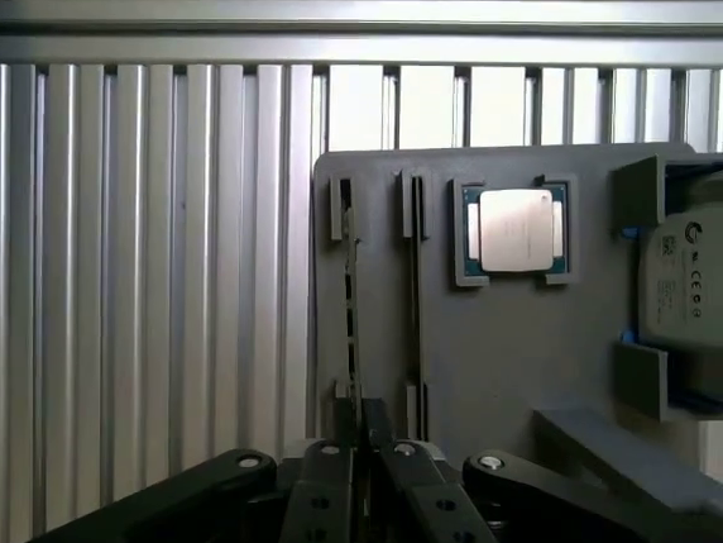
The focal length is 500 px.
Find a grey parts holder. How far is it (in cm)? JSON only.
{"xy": [463, 361], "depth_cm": 27.2}
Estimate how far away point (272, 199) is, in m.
0.281
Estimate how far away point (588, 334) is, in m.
0.271
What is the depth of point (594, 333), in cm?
27.1
